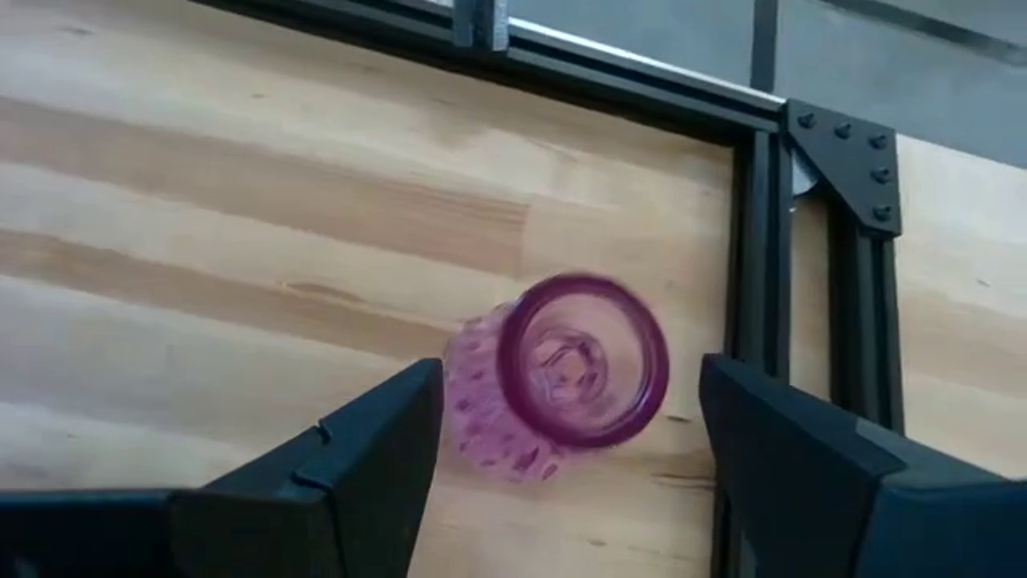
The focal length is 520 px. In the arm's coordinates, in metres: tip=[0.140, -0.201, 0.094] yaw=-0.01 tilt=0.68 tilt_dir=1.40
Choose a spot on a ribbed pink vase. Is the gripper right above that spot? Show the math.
Ribbed pink vase: at (557, 366)
Where the gripper would land: (570, 381)
Error right in the image ≈ -0.002 m
Error up in the image ≈ 0.003 m
Image right, in the arm's axes = (cos(yaw), sin(yaw)) = (cos(-0.01), sin(-0.01)) = (1.000, -0.010)
Image up, in the arm's axes = (-sin(yaw), cos(yaw)) = (0.010, 1.000)
Move = error right × image right + error up × image up = -0.002 × (1.000, -0.010) + 0.003 × (0.010, 1.000) = (-0.002, 0.003) m
Goal = tip + move = (0.140, -0.201) + (-0.002, 0.003) = (0.138, -0.198) m
Length of the move = √((-0.002)² + 0.003²) = 0.004 m
Lined up (within 0.02 m)? 0.004 < 0.02, so yes
